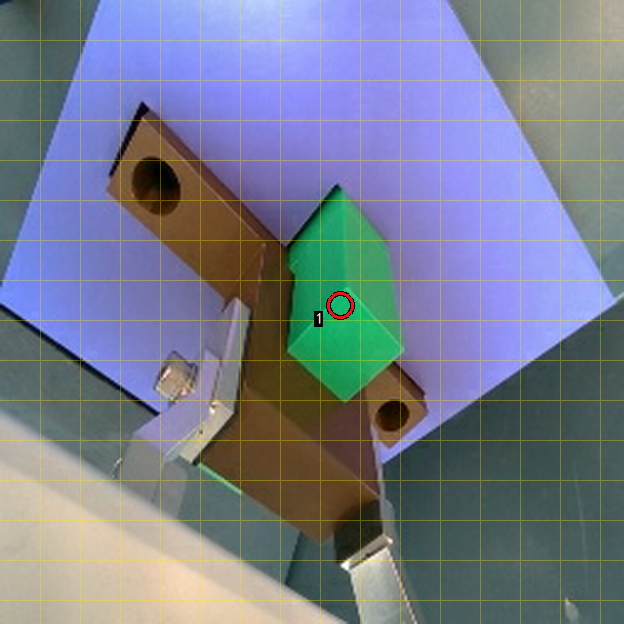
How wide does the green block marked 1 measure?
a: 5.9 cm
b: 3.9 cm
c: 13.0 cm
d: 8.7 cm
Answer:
b
